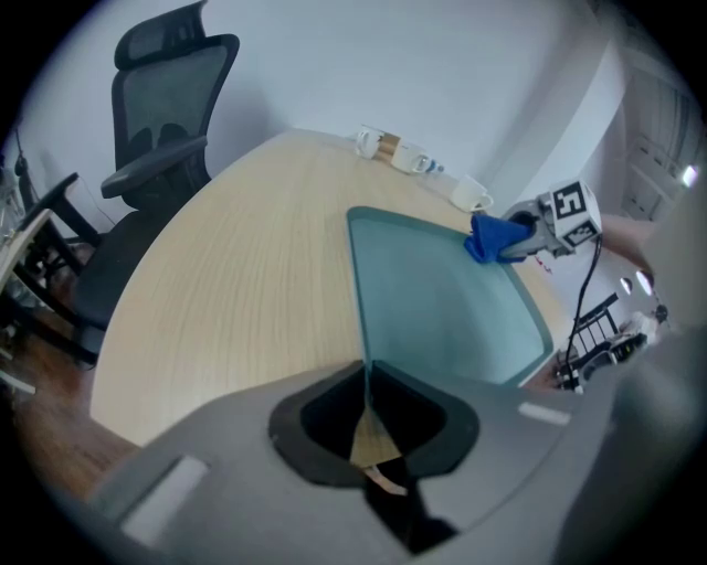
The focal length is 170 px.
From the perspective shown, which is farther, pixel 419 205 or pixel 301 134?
pixel 301 134

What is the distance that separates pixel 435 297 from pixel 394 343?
70 millimetres

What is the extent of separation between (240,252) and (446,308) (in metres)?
0.208

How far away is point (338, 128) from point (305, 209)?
74.9cm

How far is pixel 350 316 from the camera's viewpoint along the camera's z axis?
0.416ft

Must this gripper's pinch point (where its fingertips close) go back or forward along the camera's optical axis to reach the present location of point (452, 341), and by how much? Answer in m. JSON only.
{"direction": "forward", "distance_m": 0.033}

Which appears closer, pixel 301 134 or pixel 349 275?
pixel 349 275

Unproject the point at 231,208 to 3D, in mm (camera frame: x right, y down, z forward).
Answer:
(-148, -87, 160)

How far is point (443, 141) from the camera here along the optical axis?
0.684 meters

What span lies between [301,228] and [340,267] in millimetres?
66

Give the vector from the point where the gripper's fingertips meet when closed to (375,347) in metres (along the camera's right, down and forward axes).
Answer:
(0.006, 0.000, 0.017)

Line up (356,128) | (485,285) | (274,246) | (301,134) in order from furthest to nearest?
(356,128) > (301,134) > (485,285) > (274,246)

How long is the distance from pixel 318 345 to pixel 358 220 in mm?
165

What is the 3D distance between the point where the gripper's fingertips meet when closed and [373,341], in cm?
2.0

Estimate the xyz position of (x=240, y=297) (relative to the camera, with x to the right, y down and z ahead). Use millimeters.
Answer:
(-86, 12, 108)

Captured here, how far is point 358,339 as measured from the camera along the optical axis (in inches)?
4.86

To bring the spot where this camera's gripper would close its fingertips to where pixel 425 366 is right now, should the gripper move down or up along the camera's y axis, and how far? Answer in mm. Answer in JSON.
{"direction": "down", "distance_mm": 21}

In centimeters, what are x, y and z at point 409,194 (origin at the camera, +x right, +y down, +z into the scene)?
(11.8, -19.7, 34.4)

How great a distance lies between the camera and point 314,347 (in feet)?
0.343

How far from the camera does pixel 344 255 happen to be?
0.165 meters

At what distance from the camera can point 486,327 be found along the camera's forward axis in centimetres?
16.2

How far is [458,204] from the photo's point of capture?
41.1 cm

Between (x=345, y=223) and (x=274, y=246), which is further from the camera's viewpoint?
(x=345, y=223)

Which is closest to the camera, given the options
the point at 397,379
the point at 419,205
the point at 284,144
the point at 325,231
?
the point at 397,379

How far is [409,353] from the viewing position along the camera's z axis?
13.0cm

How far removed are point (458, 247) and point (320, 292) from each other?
0.241 metres

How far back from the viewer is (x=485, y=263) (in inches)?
9.78
